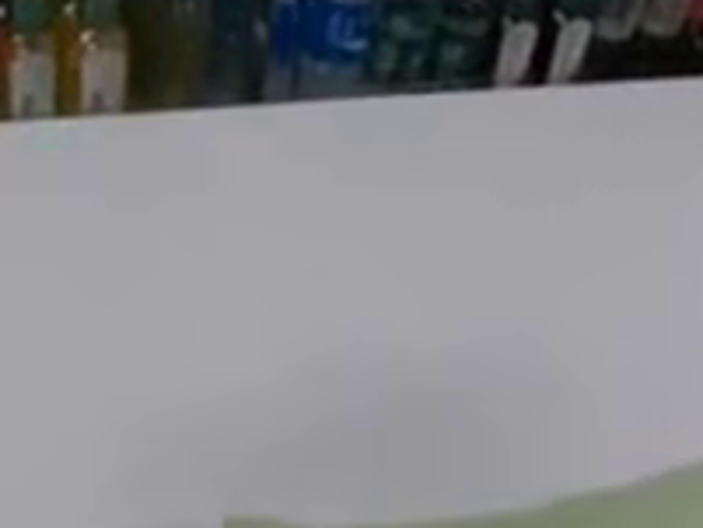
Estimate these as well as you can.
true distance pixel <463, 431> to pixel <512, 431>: 13 mm.
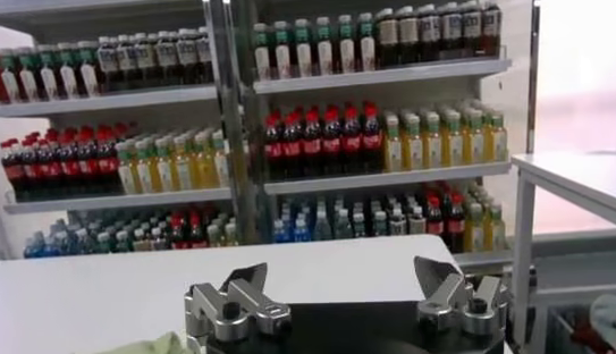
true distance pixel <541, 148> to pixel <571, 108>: 208 mm.
